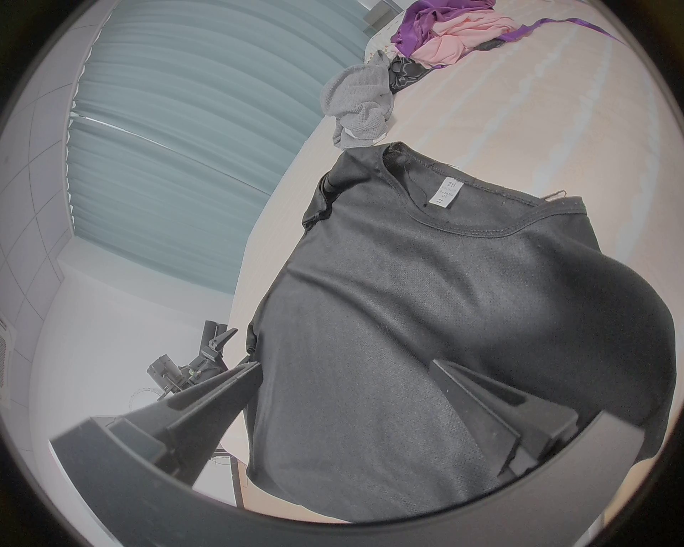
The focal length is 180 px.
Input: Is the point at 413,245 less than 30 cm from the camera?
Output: yes
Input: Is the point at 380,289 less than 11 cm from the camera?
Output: no
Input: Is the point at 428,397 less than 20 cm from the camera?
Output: yes
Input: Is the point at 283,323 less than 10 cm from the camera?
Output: no
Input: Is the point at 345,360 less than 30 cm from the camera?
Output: yes
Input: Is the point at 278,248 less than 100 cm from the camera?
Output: yes
